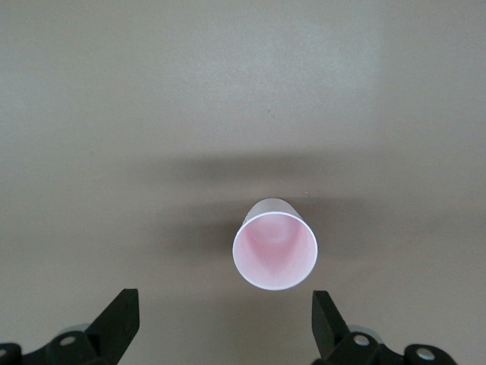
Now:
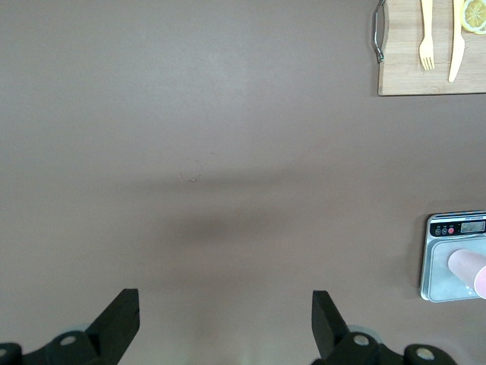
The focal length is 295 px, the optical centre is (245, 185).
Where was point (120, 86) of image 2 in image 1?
[162, 84]
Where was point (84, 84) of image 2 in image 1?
[106, 83]
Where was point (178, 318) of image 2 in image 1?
out of view
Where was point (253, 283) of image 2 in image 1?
out of view
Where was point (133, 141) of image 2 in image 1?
[181, 174]
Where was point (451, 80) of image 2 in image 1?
out of view
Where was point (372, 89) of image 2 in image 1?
out of view
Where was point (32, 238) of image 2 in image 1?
[34, 313]
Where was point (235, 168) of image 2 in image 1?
[346, 220]
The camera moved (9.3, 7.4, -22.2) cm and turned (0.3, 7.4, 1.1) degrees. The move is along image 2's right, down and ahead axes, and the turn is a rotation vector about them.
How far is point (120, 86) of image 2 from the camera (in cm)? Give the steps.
Match in image 1: (162, 84)
Lens distortion: small
With the camera's turn undone = (162, 84) rotated by (-0.3, -7.4, -1.1) degrees = (117, 83)
Disparity in x = 117 - 120 = -3 px, too small to triangulate
Depth ~ 52.2 cm
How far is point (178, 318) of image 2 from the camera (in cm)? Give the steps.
Match in image 1: out of view, so can't triangulate
Depth ~ 63.4 cm
